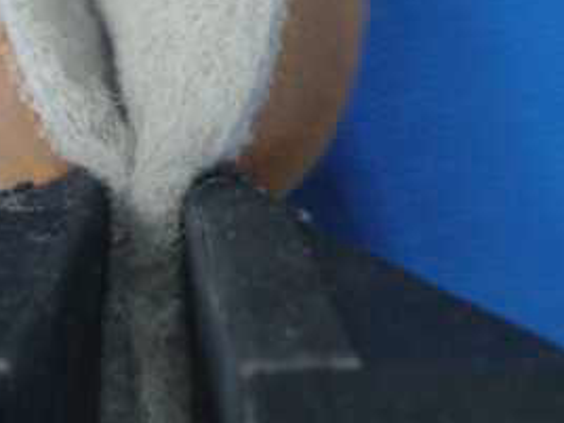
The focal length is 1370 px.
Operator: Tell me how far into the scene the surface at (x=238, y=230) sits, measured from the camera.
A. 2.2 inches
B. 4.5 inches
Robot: B. 4.5 inches
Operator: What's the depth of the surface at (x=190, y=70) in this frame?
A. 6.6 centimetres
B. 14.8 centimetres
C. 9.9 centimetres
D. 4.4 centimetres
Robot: B. 14.8 centimetres
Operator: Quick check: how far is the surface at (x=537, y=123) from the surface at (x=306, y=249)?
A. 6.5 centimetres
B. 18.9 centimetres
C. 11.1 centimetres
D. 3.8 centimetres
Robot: A. 6.5 centimetres
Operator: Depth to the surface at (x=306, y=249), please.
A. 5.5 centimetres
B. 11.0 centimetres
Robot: B. 11.0 centimetres
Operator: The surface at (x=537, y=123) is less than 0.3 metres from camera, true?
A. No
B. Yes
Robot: B. Yes
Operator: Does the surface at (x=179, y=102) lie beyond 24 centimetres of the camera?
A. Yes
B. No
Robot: B. No
